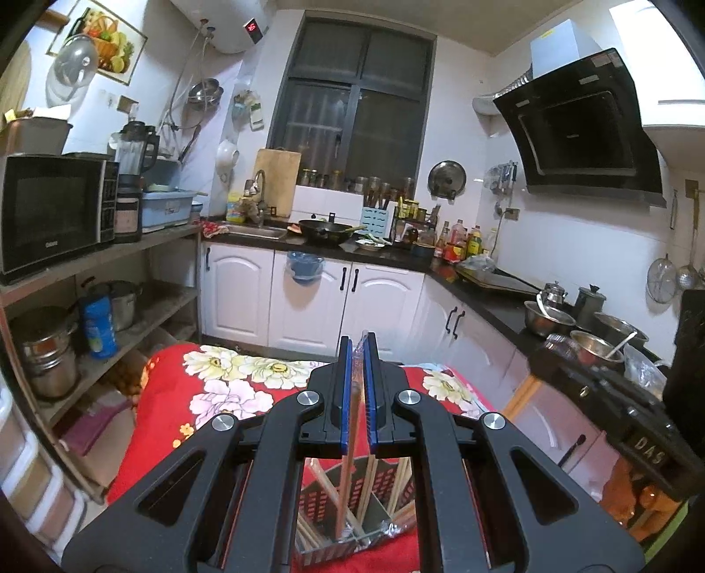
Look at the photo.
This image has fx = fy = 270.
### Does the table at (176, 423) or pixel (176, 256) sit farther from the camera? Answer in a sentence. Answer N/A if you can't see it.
In terms of distance to the camera, between the table at (176, 423) and pixel (176, 256) the larger belongs to pixel (176, 256).

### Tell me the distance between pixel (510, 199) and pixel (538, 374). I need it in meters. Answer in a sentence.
From pixel (510, 199) to pixel (538, 374) it is 1.80 m.

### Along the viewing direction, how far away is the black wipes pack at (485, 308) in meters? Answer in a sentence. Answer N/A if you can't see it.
N/A

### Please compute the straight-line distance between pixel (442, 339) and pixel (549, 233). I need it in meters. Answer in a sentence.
Pixel (442, 339) and pixel (549, 233) are 0.84 m apart.

